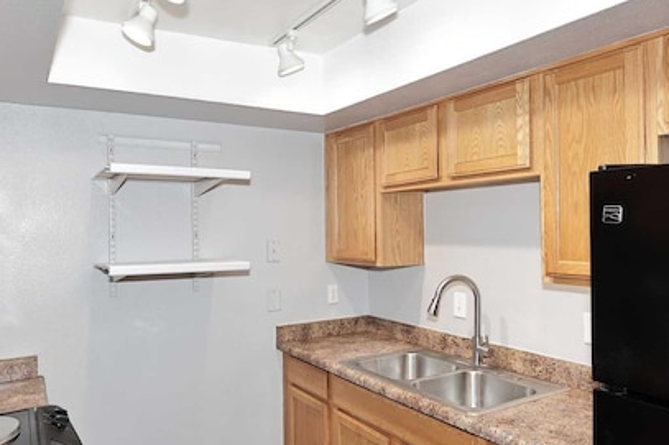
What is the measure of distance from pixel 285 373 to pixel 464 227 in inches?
49.5

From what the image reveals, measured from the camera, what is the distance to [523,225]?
239 centimetres

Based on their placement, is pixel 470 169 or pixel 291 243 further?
pixel 291 243

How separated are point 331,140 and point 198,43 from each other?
984 millimetres

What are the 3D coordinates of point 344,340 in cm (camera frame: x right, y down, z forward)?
(5, 66, 302)

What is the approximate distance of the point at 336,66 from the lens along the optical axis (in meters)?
2.69

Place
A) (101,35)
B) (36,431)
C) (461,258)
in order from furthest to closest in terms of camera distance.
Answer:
(461,258), (101,35), (36,431)

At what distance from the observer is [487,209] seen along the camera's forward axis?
2563 millimetres

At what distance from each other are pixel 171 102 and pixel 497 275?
5.49 feet

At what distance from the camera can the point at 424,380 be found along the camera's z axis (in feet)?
7.71

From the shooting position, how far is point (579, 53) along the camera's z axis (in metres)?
1.86

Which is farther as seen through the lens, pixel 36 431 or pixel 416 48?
pixel 416 48

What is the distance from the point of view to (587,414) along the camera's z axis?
1851mm

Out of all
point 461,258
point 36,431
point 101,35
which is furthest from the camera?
point 461,258

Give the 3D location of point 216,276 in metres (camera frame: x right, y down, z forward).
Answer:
(-0.62, 0.28, 2.81)

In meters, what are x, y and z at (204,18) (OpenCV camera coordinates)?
(-0.55, -0.86, 2.26)

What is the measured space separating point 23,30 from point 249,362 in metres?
1.95

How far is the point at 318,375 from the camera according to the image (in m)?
2.69

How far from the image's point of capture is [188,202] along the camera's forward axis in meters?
2.73

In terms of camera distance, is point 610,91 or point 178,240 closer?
point 610,91

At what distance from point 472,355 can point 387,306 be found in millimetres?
717

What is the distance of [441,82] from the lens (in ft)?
7.23

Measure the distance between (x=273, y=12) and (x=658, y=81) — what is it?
4.60 ft
